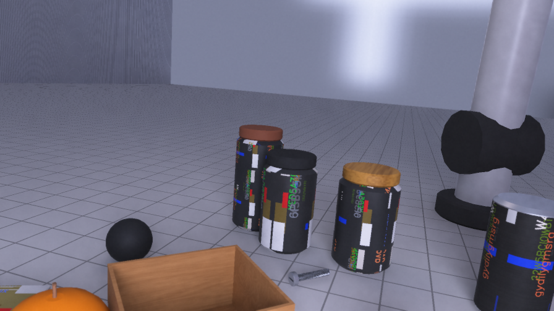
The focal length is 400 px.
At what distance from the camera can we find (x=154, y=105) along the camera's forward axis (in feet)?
7.630

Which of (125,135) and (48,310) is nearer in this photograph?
(48,310)

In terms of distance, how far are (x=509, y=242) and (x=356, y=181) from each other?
0.528ft

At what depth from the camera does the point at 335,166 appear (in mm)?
1048

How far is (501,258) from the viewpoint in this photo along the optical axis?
1.257 feet

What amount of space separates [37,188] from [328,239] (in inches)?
20.01

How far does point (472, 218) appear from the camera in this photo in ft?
2.145

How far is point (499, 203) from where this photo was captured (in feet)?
1.268

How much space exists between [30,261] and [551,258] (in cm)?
53.1

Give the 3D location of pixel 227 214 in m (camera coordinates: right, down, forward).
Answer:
(-0.080, 0.094, 0.638)

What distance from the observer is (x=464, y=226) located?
2.183ft

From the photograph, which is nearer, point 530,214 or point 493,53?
point 530,214

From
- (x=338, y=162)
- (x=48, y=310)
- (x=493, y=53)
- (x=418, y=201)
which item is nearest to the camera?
(x=48, y=310)

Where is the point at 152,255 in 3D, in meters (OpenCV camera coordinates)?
(-0.150, 0.120, 0.481)

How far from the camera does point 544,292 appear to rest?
37.3 cm

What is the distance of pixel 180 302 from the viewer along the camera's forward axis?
0.361 m

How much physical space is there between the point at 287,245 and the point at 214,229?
0.126 metres

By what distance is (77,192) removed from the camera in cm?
68.6

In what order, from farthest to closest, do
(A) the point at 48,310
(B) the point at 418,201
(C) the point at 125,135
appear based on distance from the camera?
(C) the point at 125,135 > (B) the point at 418,201 > (A) the point at 48,310

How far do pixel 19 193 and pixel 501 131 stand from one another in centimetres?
79.0

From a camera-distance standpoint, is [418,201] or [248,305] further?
[418,201]

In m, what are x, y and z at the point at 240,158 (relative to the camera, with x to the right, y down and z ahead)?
(-0.052, 0.005, 0.562)

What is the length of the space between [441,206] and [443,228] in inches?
2.45
